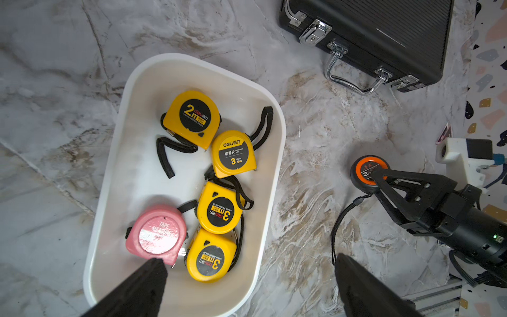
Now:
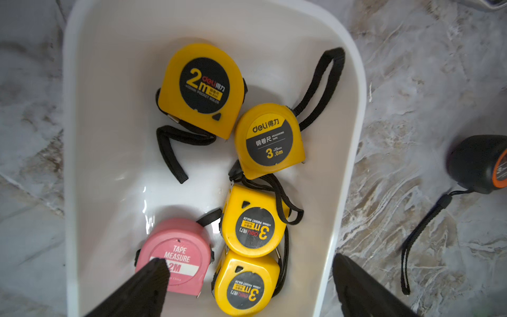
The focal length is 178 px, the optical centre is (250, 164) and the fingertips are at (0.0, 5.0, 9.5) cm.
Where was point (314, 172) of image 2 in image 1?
[261, 178]
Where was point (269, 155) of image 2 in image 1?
[233, 162]
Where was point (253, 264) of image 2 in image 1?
[217, 239]
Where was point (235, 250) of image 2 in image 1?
[205, 228]
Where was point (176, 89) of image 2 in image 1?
[177, 115]
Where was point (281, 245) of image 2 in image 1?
[238, 227]
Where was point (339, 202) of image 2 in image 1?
[270, 195]
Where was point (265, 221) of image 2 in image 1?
[228, 207]
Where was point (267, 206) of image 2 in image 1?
[230, 197]
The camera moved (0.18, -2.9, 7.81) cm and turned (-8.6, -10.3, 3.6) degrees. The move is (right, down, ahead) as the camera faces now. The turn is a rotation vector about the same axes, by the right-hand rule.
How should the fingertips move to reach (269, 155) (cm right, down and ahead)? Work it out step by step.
In image 1: (233, 162)
Lens distortion: small
Corrected for the turn = (233, 162) rotated by (8.6, 10.3, -3.6) degrees = (264, 135)
Parallax in y = 135 - 155 = -20 px
Pixels from centre = 135 - 164 = -29 px
Depth = (focal length × move down - pixels from centre × move ahead) / parallax = (178 × (-2.9) - (-29) × 7.81) / (-20) = (-516.2 - (-226.49)) / (-20) = -289.71 / (-20) = 14.5 cm
Right of the camera = (x - centre x) × depth / focal length = (269 - 250) × 14.5 / 178 = 1.5 cm
Down from the camera = (y - centre y) × depth / focal length = (155 - 164) × 14.5 / 178 = -0.7 cm
Offset = (right, down, depth) - fingertips = (1.5, -0.7, 14.5) - (0.0, 5.0, 9.5) = (1.5, -5.7, 5.0) cm
Is that point where the fingertips would close? no
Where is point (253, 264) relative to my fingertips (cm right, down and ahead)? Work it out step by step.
In image 1: (217, 239)
Lens distortion: small
Corrected for the turn = (217, 239) rotated by (8.6, 10.3, -3.6) degrees = (254, 209)
Parallax in y = 209 - 264 = -55 px
Pixels from centre = 209 - 164 = 45 px
Depth = (focal length × move down - pixels from centre × move ahead) / parallax = (178 × (-2.9) - 45 × 7.81) / (-55) = (-516.2 - 351.45) / (-55) = -867.65 / (-55) = 15.8 cm
Right of the camera ≈ 0.2 cm
Down from the camera ≈ 8.2 cm
Offset = (right, down, depth) - fingertips = (0.2, 8.2, 15.8) - (0.0, 5.0, 9.5) = (0.2, 3.2, 6.3) cm
Is that point where the fingertips would close? no
